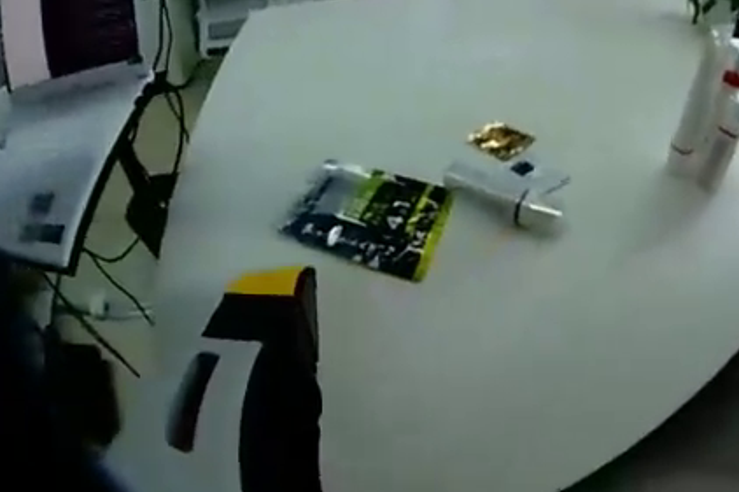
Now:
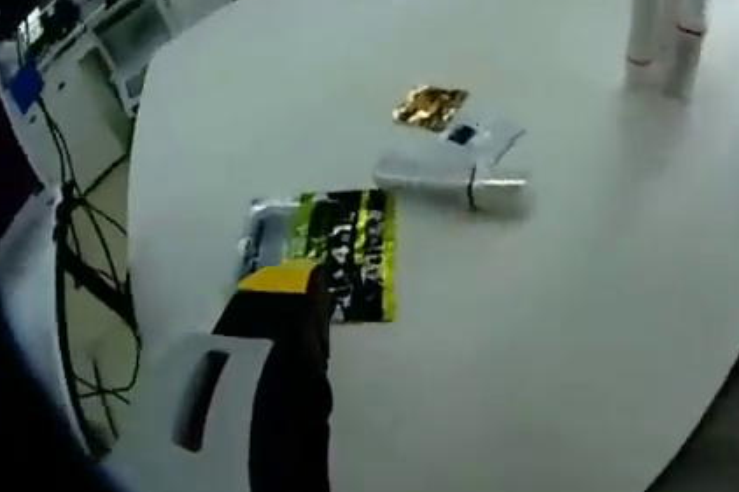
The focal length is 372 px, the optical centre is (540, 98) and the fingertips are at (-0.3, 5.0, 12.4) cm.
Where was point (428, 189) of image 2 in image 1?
[486, 197]
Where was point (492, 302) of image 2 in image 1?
[509, 293]
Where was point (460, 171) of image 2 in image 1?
[514, 192]
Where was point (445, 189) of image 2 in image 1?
[501, 201]
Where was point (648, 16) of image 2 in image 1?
[698, 114]
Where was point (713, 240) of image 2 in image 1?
[707, 301]
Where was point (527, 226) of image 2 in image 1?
[557, 248]
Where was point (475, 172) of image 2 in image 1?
[525, 196]
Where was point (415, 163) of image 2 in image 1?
[482, 175]
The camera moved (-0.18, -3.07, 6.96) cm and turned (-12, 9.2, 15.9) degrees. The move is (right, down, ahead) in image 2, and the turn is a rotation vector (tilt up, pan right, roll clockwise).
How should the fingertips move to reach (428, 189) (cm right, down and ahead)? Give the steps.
Match in image 1: (486, 197)
Lens distortion: small
With the camera's turn undone = (486, 197) rotated by (12, -9.2, -15.9) degrees = (446, 138)
Shift in y = 138 - 189 = -51 px
Pixels from centre = 138 - 98 = 40 px
Depth = (focal length * move down - pixels from centre * move ahead) / shift = (372 * (-3.07) - 40 * 6.96) / (-51) = (-1142.04 - 278.4) / (-51) = -1420.44 / (-51) = 27.9 cm
Right of the camera ≈ -8.8 cm
Down from the camera ≈ 7.2 cm
From the fingertips = (right, down, depth) - fingertips = (-8.8, 7.2, 27.9) - (-0.3, 5.0, 12.4) = (-8.5, 2.2, 15.5) cm
Would the fingertips close on that exact spot? no
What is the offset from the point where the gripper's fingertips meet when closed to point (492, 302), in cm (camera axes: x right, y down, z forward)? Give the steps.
Match in image 1: (509, 293)
Lens distortion: large, but it mostly cancels out here
With the camera's turn undone = (509, 293) rotated by (12, -9.2, -15.9) degrees = (495, 214)
Shift in y = 214 - 302 = -88 px
Pixels from centre = 214 - 98 = 116 px
Depth = (focal length * move down - pixels from centre * move ahead) / shift = (372 * (-3.07) - 116 * 6.96) / (-88) = (-1142.04 - 807.36) / (-88) = -1949.4 / (-88) = 22.2 cm
Right of the camera ≈ -3.2 cm
Down from the camera ≈ 13.7 cm
From the fingertips = (right, down, depth) - fingertips = (-3.2, 13.7, 22.2) - (-0.3, 5.0, 12.4) = (-2.9, 8.7, 9.8) cm
Would the fingertips close on that exact spot? no
